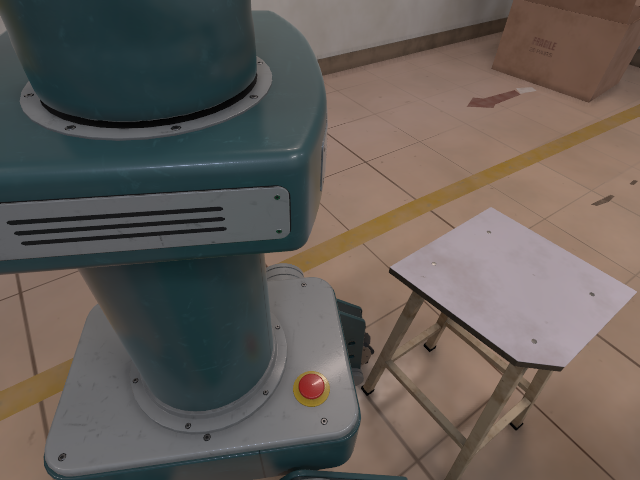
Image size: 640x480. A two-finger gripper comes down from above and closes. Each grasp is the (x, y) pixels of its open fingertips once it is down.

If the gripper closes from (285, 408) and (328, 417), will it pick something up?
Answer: No

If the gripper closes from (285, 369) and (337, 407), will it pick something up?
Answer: No

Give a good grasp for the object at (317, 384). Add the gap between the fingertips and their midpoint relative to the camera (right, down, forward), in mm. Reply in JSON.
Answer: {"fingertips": [[290, 383], [331, 390]], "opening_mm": 54, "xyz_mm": [-12, 190, 512]}

